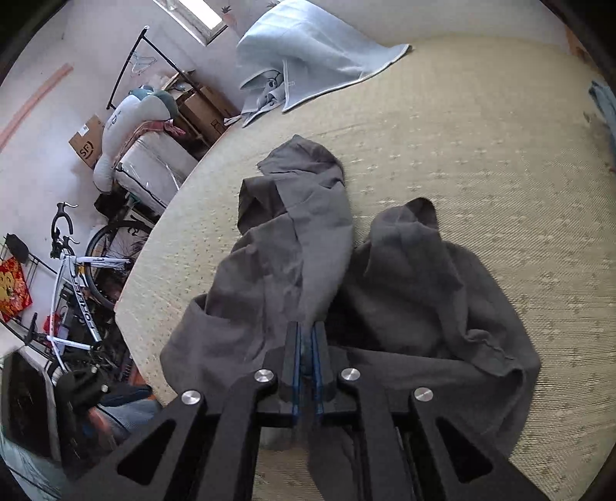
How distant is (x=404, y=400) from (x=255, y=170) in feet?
1.767

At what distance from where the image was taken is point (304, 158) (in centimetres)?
39.0

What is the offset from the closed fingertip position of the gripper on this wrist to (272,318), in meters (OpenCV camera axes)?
(-0.027, 0.006, 0.063)

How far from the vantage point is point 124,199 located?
1332 mm

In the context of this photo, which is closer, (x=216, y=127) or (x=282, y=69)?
(x=282, y=69)

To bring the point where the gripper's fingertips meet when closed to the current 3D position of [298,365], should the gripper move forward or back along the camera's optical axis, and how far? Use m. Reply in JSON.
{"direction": "back", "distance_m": 0.048}

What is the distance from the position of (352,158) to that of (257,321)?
281mm

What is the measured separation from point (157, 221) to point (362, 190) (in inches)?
66.29

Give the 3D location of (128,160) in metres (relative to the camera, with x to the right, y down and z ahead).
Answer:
(-0.894, -0.544, 0.876)

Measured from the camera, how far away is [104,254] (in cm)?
115.5

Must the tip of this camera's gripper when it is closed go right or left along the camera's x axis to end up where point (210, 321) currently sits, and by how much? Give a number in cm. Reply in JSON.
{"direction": "left", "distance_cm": 9.0}

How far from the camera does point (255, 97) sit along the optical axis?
860 millimetres

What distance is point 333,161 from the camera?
0.337 metres

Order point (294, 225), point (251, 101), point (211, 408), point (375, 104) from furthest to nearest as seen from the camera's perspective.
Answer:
point (251, 101), point (375, 104), point (294, 225), point (211, 408)

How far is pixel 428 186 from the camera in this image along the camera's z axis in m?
0.236

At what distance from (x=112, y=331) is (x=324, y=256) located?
5.521 ft

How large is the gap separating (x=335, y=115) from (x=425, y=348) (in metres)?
0.504

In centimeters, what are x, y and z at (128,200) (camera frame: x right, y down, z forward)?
(-127.3, -48.1, 133.5)

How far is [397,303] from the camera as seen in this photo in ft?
0.559

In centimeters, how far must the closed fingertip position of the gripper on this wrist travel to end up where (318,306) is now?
3.6

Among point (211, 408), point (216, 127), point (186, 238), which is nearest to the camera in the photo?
point (211, 408)

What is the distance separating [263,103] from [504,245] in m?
0.995

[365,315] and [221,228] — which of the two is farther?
[221,228]

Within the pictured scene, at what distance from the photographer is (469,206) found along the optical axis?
0.642ft

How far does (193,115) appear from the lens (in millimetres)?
1127

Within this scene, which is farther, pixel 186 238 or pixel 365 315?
pixel 186 238

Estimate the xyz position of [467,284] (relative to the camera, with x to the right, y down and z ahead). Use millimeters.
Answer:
(124, 13, 149)
